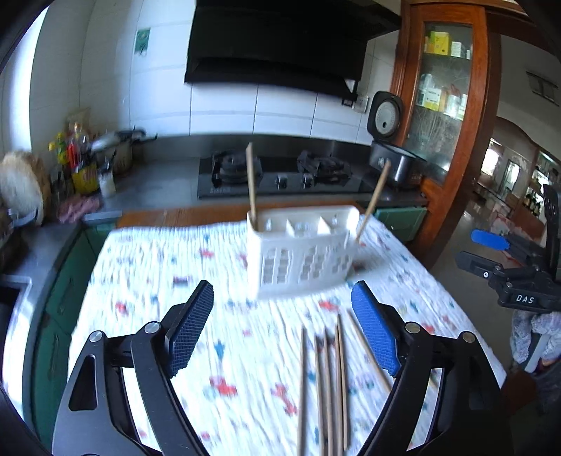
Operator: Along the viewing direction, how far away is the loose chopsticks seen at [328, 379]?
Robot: 24.7 centimeters from the camera.
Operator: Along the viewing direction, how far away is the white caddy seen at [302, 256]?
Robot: 32.4 centimeters from the camera.
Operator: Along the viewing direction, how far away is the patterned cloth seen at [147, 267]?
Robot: 38.3 centimeters from the camera.
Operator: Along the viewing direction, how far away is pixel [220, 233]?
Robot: 50.6 centimeters from the camera.
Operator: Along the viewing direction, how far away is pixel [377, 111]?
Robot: 98.8 centimeters from the camera.
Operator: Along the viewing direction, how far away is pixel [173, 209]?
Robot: 57.6 centimeters from the camera.
